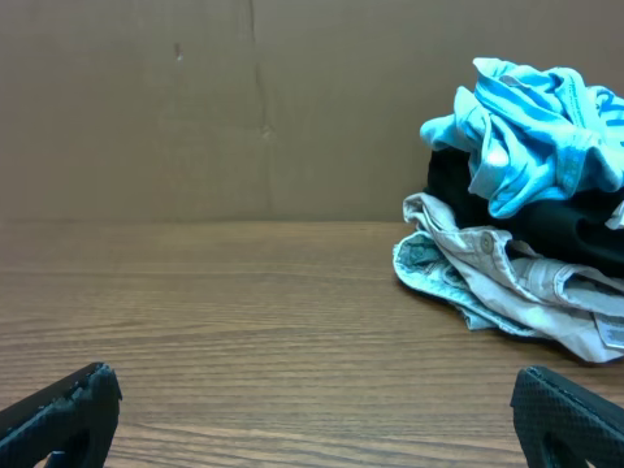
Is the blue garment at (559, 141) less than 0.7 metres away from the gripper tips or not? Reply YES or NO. YES
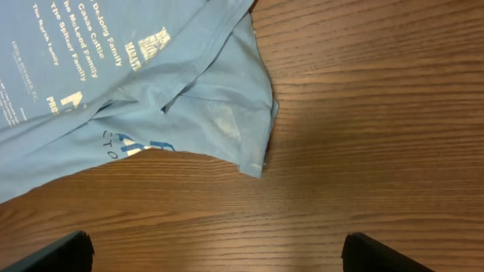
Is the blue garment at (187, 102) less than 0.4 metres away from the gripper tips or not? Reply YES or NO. YES
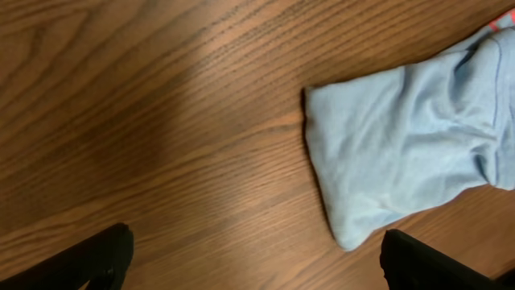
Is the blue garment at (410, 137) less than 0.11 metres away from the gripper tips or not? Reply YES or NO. NO
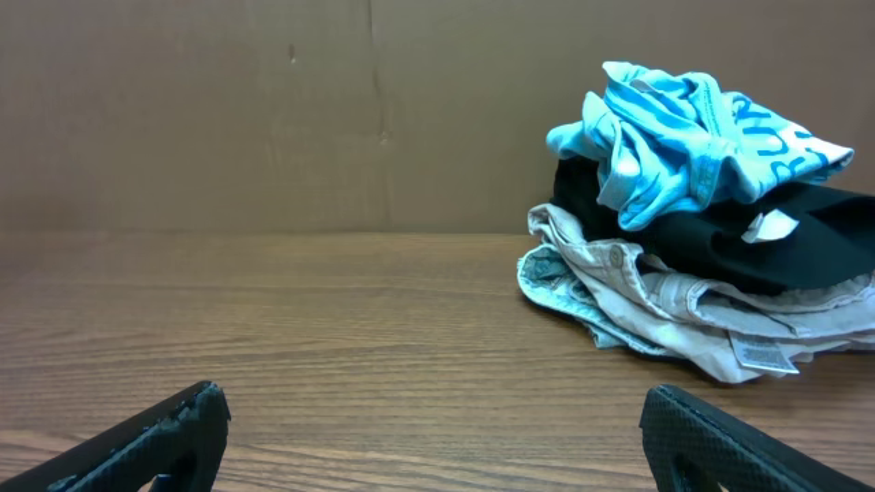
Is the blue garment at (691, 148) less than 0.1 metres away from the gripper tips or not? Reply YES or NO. NO
